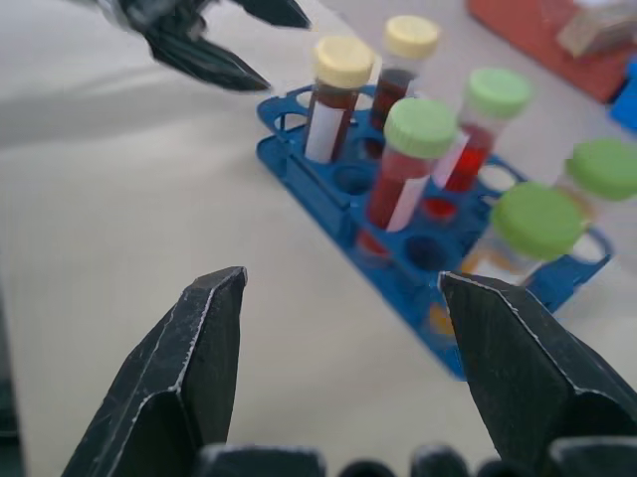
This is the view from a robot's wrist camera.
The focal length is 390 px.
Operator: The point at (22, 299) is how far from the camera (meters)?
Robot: 0.236m
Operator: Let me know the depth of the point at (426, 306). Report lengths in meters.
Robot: 0.242m
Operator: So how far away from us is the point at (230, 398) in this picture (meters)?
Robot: 0.081m
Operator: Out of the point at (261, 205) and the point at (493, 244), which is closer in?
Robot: The point at (493, 244)
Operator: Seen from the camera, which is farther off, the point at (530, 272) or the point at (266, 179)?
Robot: The point at (266, 179)
